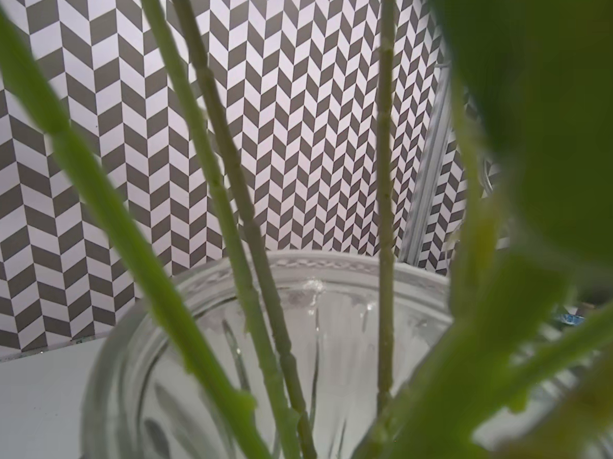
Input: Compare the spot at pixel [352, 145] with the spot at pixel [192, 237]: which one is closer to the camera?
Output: spot at pixel [192, 237]
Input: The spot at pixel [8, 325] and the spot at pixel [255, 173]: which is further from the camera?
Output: spot at pixel [255, 173]
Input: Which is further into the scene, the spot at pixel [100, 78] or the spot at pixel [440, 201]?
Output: spot at pixel [440, 201]
